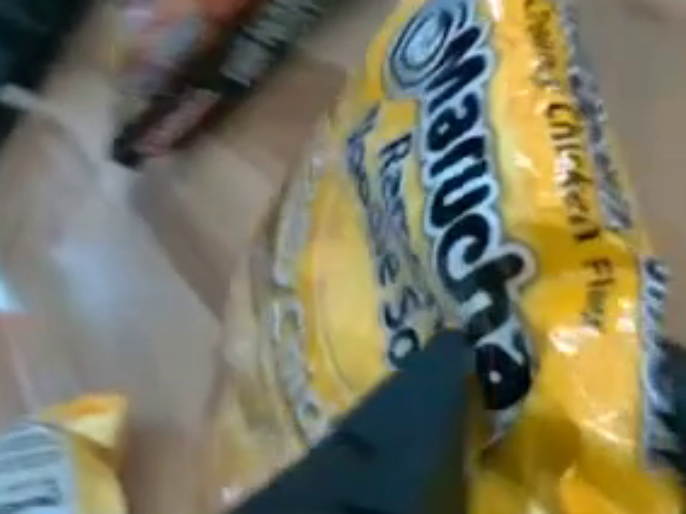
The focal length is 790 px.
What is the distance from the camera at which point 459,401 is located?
0.083 meters

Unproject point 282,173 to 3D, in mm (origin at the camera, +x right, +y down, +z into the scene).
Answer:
(-18, -27, 260)

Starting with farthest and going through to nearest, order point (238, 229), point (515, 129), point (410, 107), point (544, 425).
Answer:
point (238, 229) → point (410, 107) → point (515, 129) → point (544, 425)

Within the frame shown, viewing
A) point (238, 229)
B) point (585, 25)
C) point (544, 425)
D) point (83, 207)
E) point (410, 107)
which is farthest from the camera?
point (83, 207)

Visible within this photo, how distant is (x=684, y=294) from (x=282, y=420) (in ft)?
0.263

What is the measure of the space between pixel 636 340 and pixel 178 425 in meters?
0.181

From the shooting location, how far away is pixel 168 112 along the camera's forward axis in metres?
0.303

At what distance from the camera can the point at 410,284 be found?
125 millimetres

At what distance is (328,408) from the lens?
0.463ft

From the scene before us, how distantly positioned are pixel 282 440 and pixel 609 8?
12.1 cm

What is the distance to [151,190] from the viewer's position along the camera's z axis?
332 millimetres

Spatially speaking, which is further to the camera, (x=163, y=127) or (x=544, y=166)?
(x=163, y=127)

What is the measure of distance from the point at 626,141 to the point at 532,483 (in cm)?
9.2

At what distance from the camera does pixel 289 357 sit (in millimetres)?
158

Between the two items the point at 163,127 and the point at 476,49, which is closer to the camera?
the point at 476,49

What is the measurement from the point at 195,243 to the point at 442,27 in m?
0.165

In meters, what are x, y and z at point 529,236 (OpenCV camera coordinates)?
(0.025, -0.003, 0.103)

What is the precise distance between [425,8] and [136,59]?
0.181m

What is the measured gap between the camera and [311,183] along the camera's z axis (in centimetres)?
16.8

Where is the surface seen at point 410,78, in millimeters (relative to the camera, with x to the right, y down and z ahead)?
(13, -32, 141)

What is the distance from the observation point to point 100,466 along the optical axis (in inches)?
9.39

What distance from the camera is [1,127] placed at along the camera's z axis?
0.530 m

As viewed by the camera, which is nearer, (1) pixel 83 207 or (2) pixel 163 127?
(2) pixel 163 127
